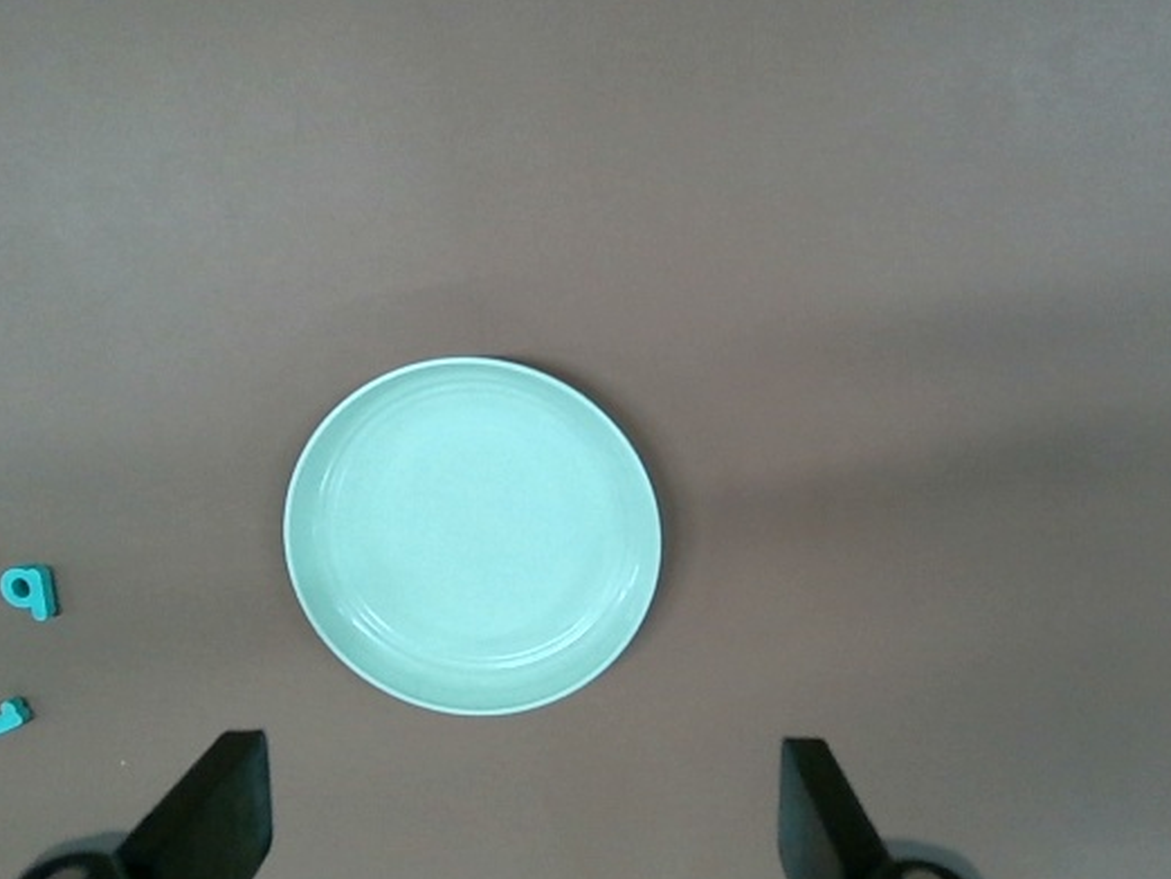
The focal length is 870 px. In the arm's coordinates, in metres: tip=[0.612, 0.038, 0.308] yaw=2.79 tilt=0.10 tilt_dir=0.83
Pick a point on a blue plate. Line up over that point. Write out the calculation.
Blue plate: at (473, 513)
Where the gripper would land: (584, 437)
Gap right in the picture ≈ -0.060 m
Gap up in the picture ≈ -0.045 m
Picture right, in the arm's axes = (cos(yaw), sin(yaw)) = (cos(2.79), sin(2.79)) = (-0.939, 0.344)
Picture up, in the arm's axes = (-sin(yaw), cos(yaw)) = (-0.344, -0.939)
Move = gap right × picture right + gap up × picture up = -0.060 × (-0.939, 0.344) + (-0.045) × (-0.344, -0.939) = (0.072, 0.022) m
Target = tip + move = (0.612, 0.038) + (0.072, 0.022) = (0.684, 0.060) m
Length of the move = √(0.072² + 0.022²) = 0.075 m
Lined up before moving (within 0.02 m)? 0.075 ≥ 0.02, so no
